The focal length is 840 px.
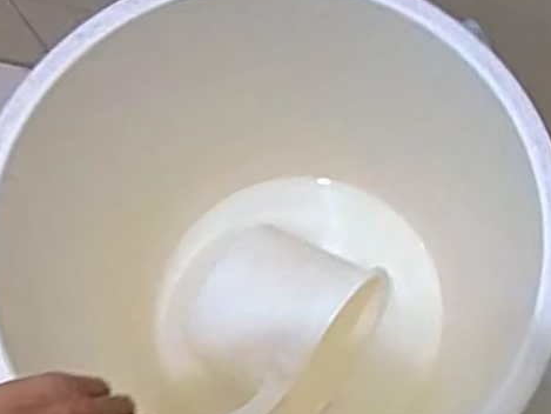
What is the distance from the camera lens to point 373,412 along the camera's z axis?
0.712 metres

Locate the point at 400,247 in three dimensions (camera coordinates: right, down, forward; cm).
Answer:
(11.3, 3.6, 74.6)

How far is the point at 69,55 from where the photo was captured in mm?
503

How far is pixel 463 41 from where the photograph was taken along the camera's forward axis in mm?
477

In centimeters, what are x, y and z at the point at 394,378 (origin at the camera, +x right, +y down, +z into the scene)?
(10.3, 14.8, 72.0)

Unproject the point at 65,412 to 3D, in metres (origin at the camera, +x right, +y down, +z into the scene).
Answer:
(-0.098, 0.097, 0.418)

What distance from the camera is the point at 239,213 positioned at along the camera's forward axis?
77.7 cm

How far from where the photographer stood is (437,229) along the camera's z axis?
74.8cm

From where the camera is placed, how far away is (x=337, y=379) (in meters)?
0.713

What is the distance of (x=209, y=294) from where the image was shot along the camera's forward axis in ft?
2.049

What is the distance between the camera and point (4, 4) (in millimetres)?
728

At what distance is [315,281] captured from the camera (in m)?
0.618
